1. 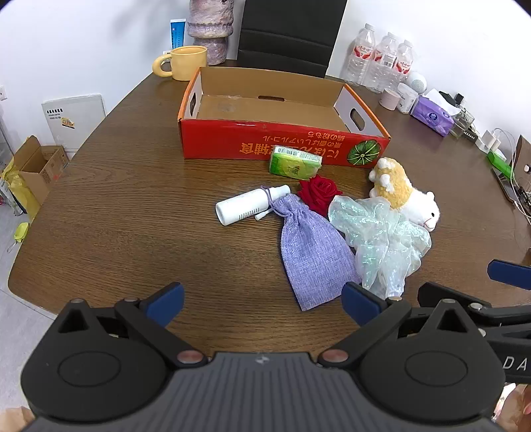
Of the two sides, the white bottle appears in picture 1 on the right.
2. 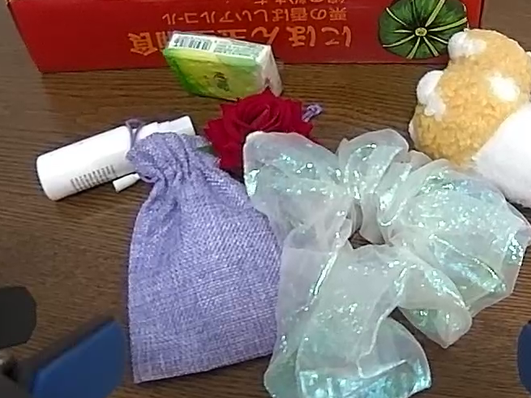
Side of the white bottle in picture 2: left.
